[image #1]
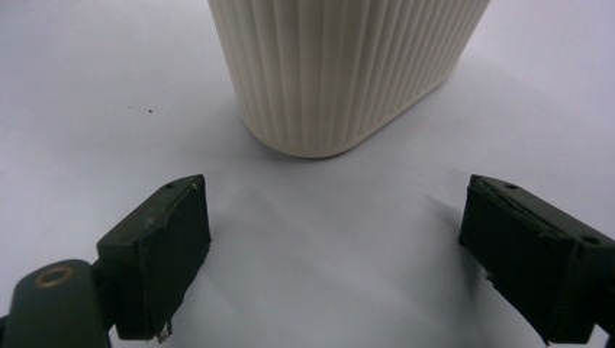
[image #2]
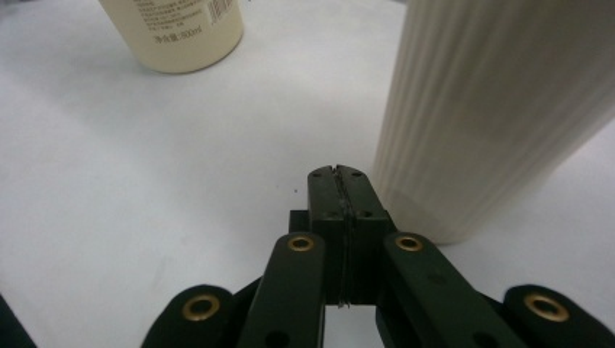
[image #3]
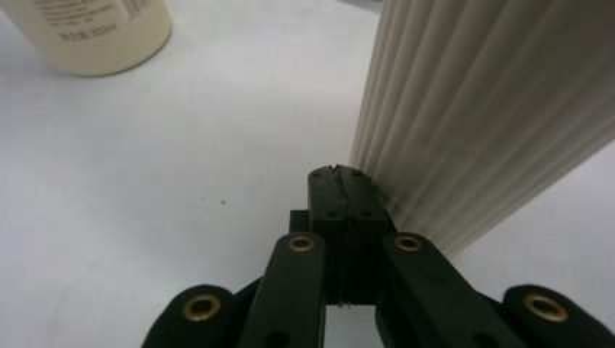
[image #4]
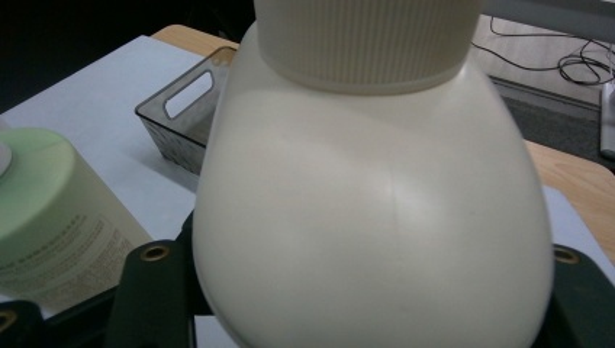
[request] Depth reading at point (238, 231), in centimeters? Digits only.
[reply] 6.4
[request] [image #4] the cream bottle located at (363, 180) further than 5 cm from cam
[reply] yes
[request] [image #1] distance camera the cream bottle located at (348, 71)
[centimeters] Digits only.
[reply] 7.7
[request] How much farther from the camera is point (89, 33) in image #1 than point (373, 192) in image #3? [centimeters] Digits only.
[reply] 5.8
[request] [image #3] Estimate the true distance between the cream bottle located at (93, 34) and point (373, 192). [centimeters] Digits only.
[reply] 16.7
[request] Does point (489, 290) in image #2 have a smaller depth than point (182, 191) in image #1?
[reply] no
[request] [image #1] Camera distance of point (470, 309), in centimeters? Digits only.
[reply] 9.1
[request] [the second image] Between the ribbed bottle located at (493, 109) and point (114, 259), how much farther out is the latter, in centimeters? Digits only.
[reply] 6.8
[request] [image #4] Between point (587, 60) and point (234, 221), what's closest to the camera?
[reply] point (234, 221)
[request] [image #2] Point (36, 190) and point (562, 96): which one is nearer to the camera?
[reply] point (562, 96)
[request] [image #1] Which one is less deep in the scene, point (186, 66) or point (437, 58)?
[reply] point (437, 58)
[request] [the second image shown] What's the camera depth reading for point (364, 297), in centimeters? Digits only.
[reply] 8.0
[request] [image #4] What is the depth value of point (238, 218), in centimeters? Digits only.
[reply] 6.5
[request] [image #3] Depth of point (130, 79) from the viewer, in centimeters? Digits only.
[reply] 18.3
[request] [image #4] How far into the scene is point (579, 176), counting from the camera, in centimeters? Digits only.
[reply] 39.8
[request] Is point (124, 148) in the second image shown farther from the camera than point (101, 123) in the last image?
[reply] no
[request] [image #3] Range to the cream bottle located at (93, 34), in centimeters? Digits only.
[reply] 16.1
